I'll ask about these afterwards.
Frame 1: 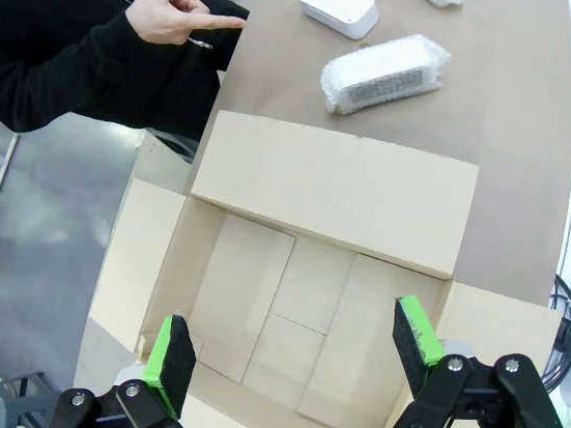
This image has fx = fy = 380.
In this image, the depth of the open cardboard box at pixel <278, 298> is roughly 20.9 in.
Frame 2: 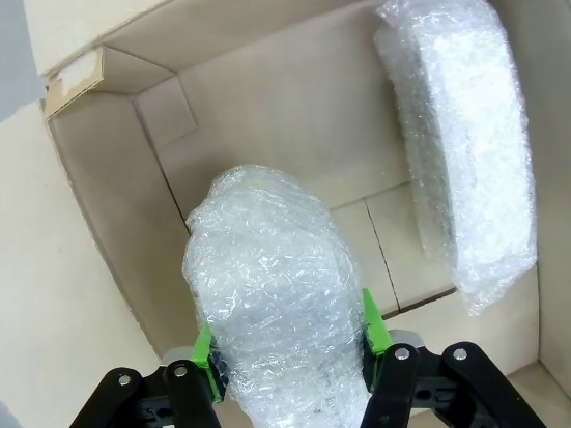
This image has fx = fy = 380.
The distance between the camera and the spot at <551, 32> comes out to 5.7 in.
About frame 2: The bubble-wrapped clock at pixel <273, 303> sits 4.6 in from the camera.
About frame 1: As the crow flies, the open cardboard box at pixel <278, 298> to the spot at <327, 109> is 11.3 in.
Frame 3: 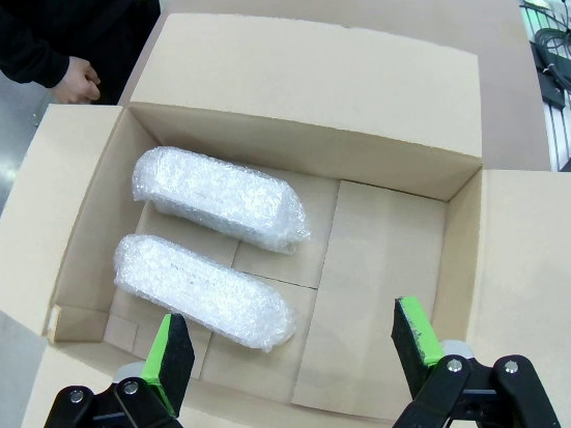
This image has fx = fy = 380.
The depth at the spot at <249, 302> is 11.9 in.
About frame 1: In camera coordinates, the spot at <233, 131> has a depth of 18.9 in.
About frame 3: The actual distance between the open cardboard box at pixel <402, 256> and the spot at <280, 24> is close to 10.7 in.
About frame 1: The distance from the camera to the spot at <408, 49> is 17.9 in.
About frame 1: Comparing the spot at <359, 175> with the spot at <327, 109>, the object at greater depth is the spot at <327, 109>.
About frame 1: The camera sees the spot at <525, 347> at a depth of 11.7 in.
